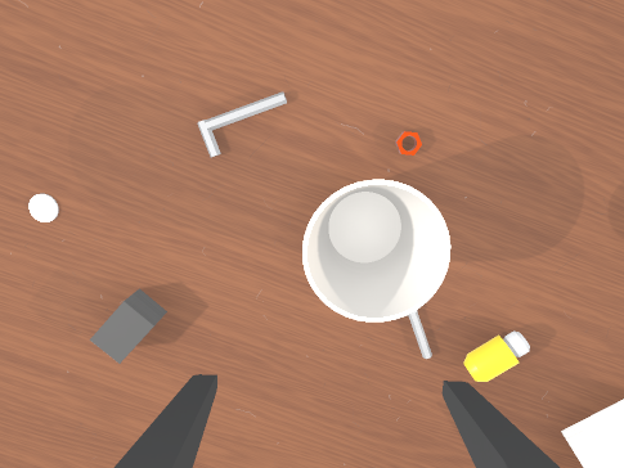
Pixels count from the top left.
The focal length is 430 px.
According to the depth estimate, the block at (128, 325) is 12.9in from the camera.
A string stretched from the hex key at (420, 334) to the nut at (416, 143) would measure 5.9in.
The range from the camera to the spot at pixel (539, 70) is 12.1in.
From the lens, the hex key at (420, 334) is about 13.6in away.
